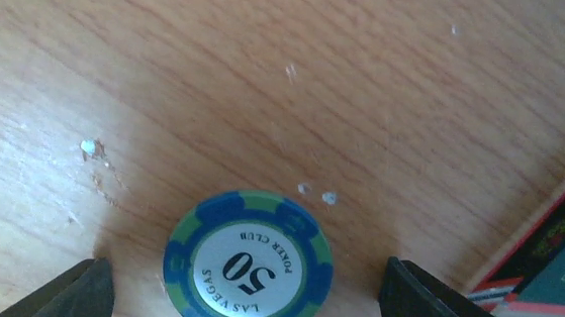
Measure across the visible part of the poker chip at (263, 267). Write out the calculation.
Real span ≈ 4.0 cm
Opposite edges: (164, 267), (332, 267)
Span in the image = 332 − 164 = 168 px
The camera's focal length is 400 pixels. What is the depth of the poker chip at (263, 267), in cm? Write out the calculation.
Distance = focal length × real span / span in the image = 400 × 4.0 / 168 = 9.5 cm
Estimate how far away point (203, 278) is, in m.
0.094
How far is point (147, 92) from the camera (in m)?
0.086
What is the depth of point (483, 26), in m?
0.083
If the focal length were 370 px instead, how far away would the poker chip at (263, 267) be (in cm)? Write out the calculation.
Distance = focal length × real span / span in the image = 370 × 4.0 / 168 = 8.8 cm
